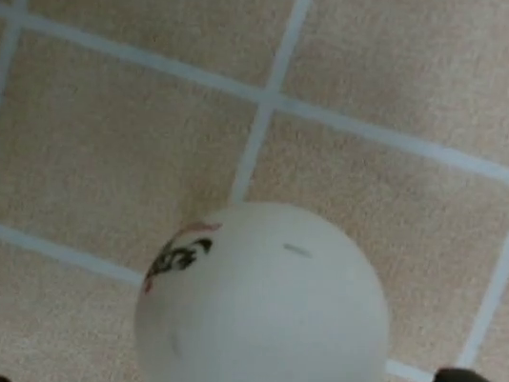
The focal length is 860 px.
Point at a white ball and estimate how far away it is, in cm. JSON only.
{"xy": [261, 304], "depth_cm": 11.9}
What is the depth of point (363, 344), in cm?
12.4
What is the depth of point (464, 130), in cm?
14.7
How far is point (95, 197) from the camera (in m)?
0.158
